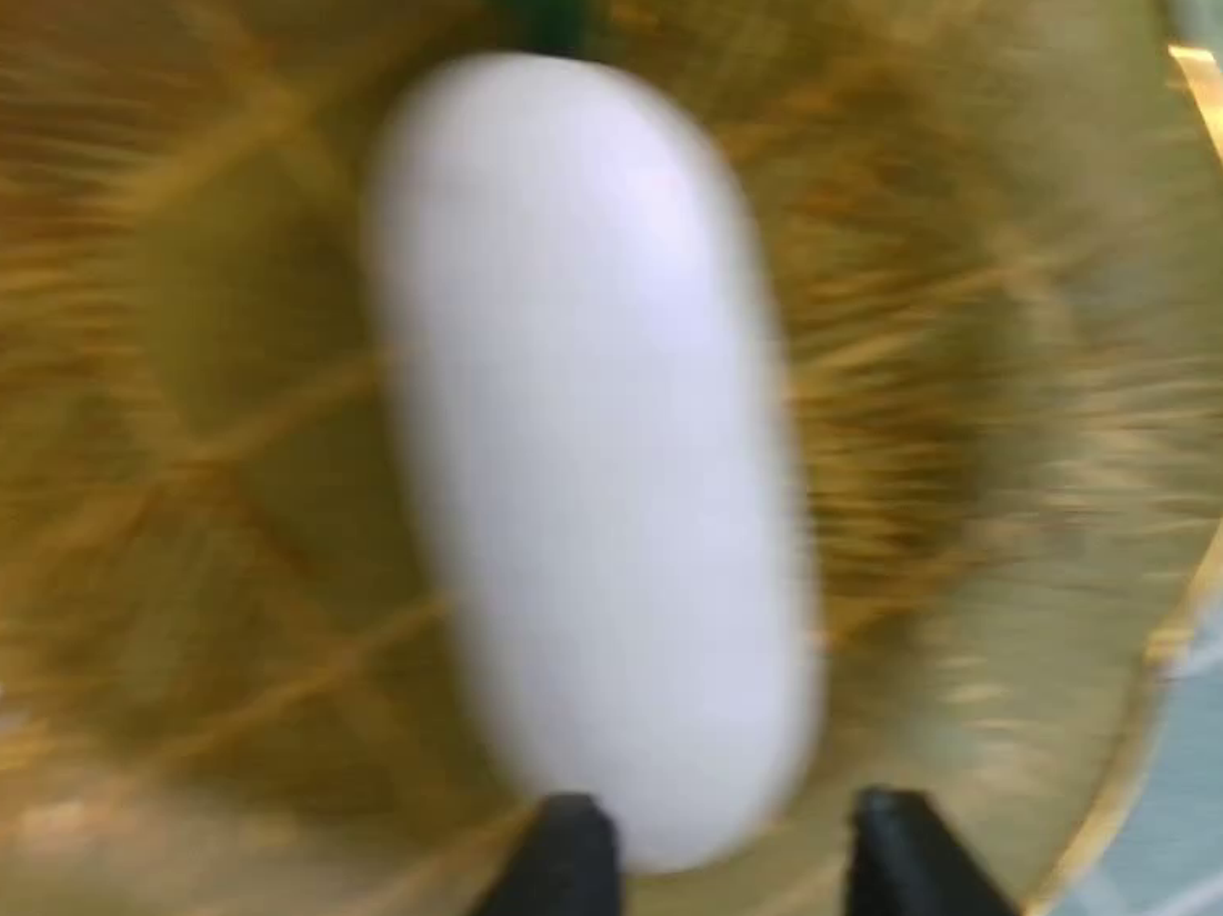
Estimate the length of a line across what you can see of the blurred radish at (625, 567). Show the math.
Physical size ≈ 12.5 cm
Edge pixels: (520, 54), (688, 869)
Apparent size = √((688 - 520)² + (869 - 54)²) = 832 px
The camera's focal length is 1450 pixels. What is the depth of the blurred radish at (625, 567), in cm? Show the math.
Depth = focal length × physical size / apparent size = 1450 × 12.5 / 832 = 21.8 cm
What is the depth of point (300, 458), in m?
0.250
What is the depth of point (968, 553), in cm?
25.8
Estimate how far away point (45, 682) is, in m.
0.245
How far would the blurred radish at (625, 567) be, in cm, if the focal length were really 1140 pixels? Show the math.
Depth = focal length × physical size / apparent size = 1140 × 12.5 / 832 = 17.1 cm
